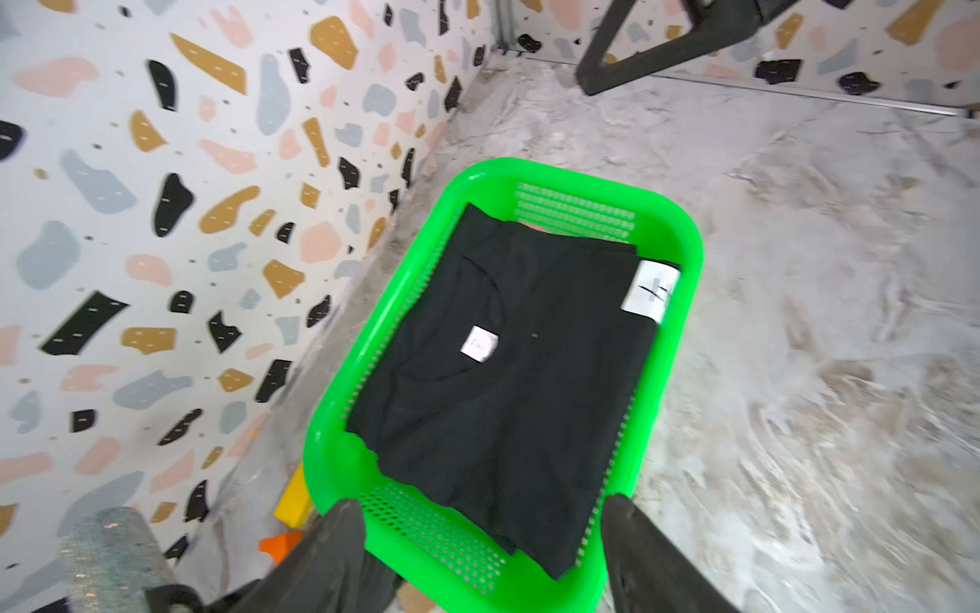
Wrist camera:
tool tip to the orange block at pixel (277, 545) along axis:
15 centimetres.
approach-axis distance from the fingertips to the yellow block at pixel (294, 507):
18 centimetres.
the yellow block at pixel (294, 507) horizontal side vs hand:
Left.
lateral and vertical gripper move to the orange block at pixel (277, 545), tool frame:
21 centimetres to the left, then 27 centimetres down.
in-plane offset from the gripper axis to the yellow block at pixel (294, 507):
20 centimetres to the left, then 25 centimetres down.
